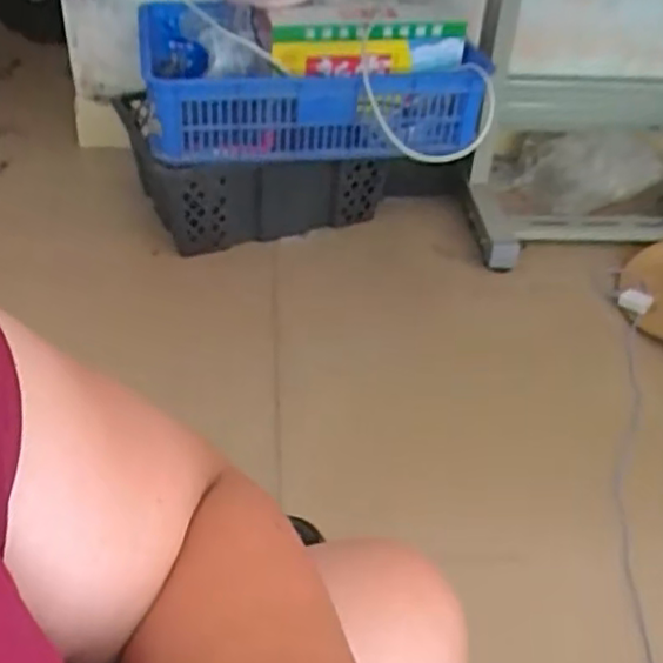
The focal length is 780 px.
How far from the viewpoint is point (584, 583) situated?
3.107 feet

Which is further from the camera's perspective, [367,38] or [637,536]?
[367,38]

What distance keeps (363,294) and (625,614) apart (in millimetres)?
788

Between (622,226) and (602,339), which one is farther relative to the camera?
(622,226)

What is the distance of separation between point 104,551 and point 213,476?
92 mm

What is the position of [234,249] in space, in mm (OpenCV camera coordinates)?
(-185, -156, 1485)

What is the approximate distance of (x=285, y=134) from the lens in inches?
50.61

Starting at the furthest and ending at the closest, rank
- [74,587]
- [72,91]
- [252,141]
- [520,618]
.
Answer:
[72,91] → [252,141] → [520,618] → [74,587]

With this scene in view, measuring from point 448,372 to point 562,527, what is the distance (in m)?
0.356

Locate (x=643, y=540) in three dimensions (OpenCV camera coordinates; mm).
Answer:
(456, 305, 1141)

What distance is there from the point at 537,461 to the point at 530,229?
482 millimetres

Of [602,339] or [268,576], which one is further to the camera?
[602,339]

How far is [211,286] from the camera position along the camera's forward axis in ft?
4.845

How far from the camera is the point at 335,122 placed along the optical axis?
1281mm

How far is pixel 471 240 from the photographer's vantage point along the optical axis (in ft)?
5.207

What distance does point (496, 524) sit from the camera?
4.772ft

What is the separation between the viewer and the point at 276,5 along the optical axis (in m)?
1.404

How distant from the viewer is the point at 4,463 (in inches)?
8.79

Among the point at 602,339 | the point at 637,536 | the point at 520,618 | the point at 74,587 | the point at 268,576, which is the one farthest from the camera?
the point at 602,339

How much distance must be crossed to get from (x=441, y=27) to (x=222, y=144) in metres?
0.446

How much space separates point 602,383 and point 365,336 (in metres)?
0.446

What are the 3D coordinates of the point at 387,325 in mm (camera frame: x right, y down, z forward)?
(109, -12, 1535)

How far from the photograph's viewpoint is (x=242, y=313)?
147.7 cm
